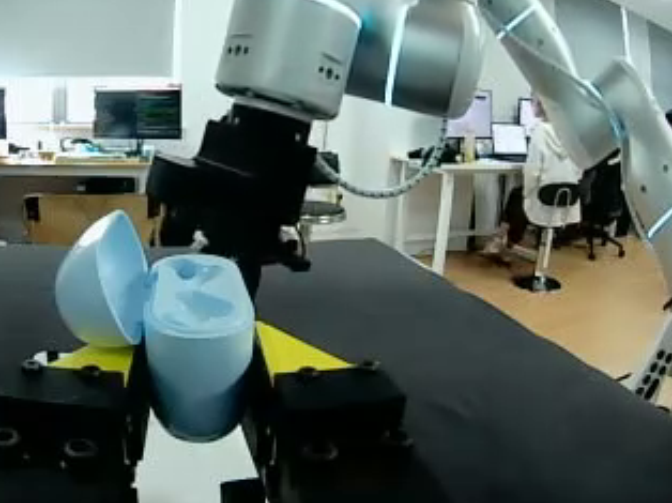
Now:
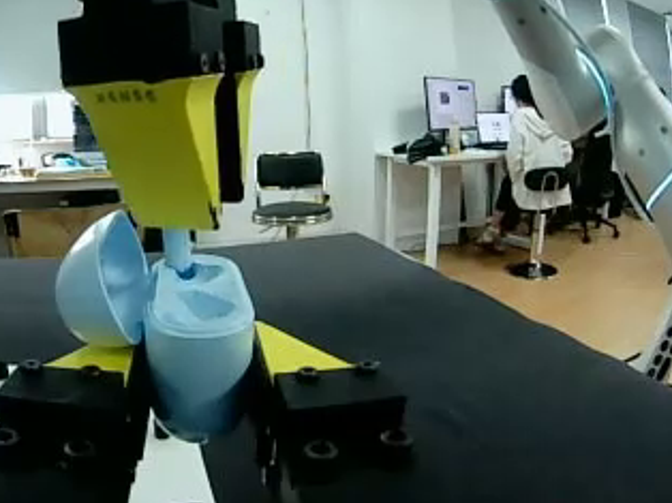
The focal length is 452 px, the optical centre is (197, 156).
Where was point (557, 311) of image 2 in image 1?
[558, 325]
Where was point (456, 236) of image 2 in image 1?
[465, 244]
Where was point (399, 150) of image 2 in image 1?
[414, 156]
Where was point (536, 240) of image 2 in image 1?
[542, 254]
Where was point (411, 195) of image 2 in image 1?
[424, 201]
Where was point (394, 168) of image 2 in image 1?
[408, 172]
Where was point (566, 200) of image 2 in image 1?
[575, 217]
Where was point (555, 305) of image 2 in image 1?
[556, 318]
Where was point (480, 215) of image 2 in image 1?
[489, 224]
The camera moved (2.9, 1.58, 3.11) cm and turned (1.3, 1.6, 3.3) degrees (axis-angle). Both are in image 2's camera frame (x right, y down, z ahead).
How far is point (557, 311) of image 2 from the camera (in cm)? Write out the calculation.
Same point in image 1: (558, 325)
Lens distortion: too large to triangulate
Estimated depth ~ 147.9 cm
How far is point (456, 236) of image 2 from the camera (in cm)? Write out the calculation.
Same point in image 1: (465, 244)
Lens distortion: too large to triangulate
Estimated depth ~ 287.7 cm
